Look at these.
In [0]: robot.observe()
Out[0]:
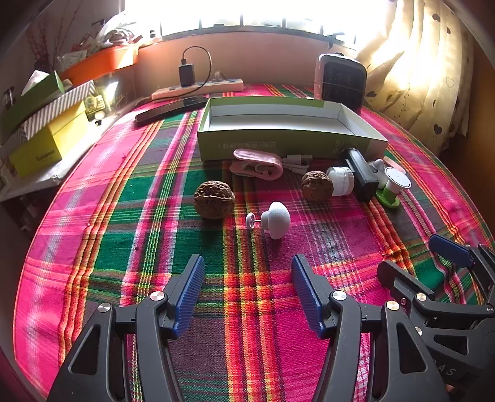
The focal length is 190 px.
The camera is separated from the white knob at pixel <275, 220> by 12.4 cm.
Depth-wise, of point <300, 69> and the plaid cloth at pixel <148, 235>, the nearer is the plaid cloth at pixel <148, 235>.
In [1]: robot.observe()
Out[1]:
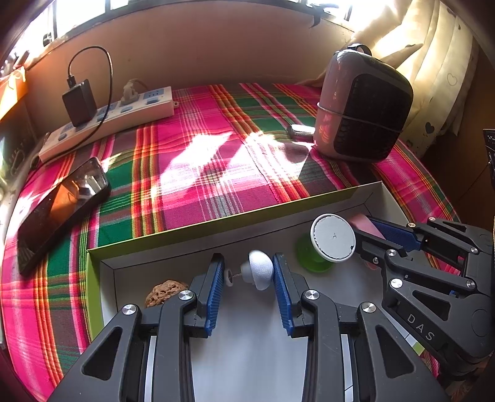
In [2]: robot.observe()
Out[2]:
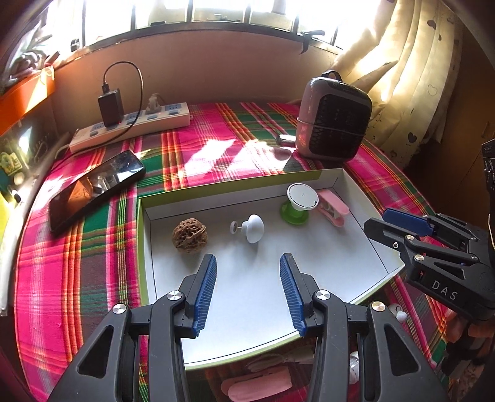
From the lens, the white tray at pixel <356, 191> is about 20.6 cm away.
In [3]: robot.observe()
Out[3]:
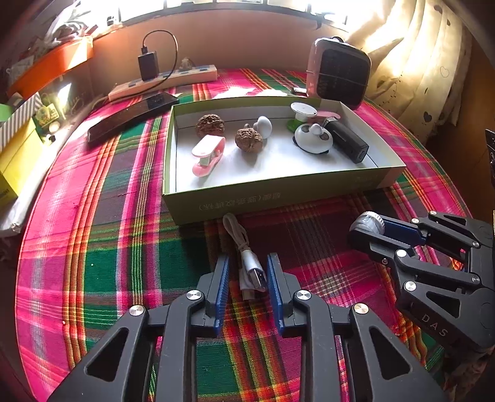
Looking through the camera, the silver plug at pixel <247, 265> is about 11.4 cm away.
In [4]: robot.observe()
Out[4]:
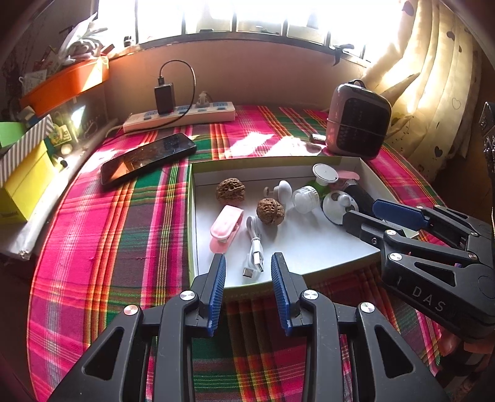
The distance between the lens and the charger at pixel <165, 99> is 32.8 cm.
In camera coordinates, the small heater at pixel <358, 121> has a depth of 25.2 cm.
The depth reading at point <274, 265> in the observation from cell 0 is 12.4 cm.
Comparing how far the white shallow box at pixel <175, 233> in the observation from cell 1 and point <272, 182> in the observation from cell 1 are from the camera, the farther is point <272, 182> in the observation from cell 1.
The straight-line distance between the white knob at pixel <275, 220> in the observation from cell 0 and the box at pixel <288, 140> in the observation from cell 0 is 10.5 cm.
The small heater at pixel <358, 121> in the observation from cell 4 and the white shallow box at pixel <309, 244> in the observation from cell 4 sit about 22.9 cm from each other.
